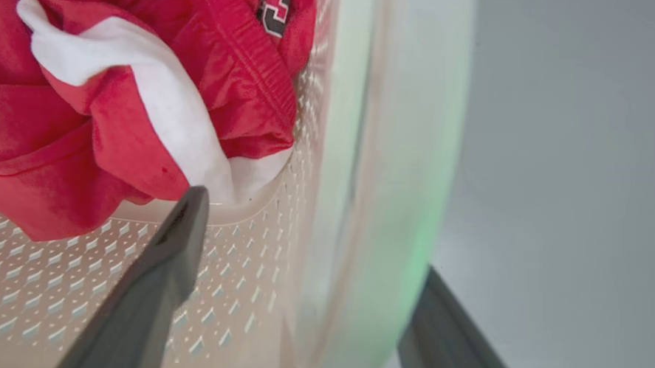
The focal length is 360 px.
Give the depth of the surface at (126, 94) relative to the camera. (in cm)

16.1 centimetres

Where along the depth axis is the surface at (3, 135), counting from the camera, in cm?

15.6 centimetres

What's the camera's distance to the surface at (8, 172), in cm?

15.8 centimetres

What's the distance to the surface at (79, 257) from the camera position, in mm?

184 millimetres

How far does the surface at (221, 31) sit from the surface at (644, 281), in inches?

11.9 inches

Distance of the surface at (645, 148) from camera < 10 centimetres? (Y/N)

N

